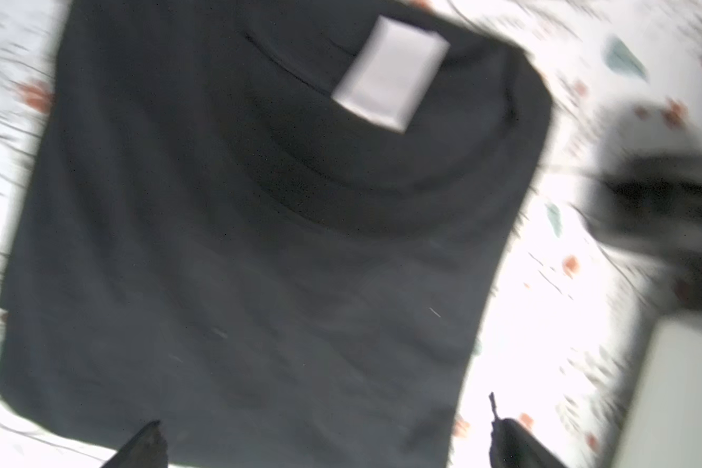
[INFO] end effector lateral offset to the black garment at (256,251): 3 cm left
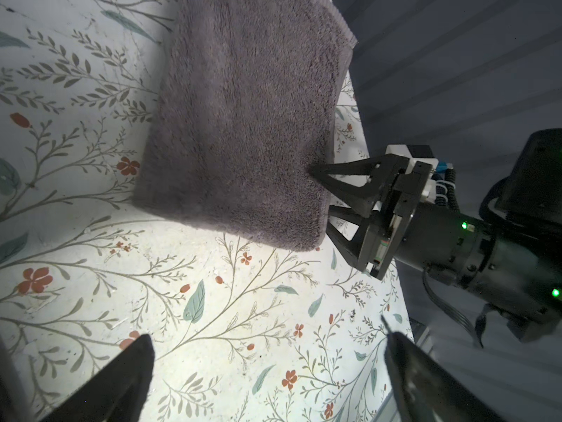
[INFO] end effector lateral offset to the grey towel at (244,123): 2 cm left
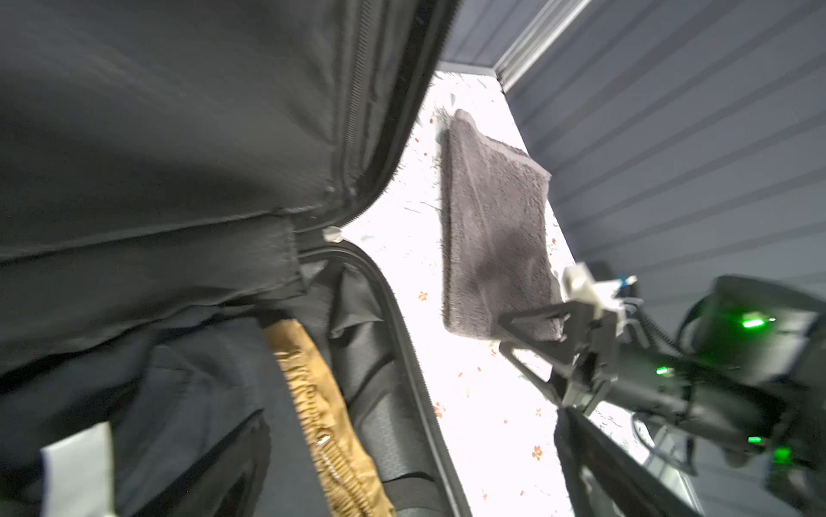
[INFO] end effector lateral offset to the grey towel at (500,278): 13 cm right
